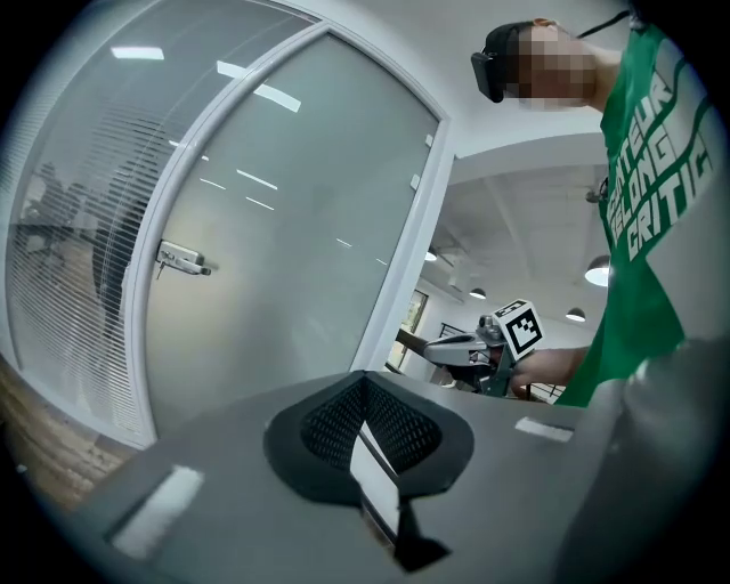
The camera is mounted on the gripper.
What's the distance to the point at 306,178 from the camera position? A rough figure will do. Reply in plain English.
556 mm from the camera.
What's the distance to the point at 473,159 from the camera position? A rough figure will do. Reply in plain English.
841 mm from the camera.
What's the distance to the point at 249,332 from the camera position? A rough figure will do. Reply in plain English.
556 mm from the camera.
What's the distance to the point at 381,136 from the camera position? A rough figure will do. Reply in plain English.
659 mm from the camera.
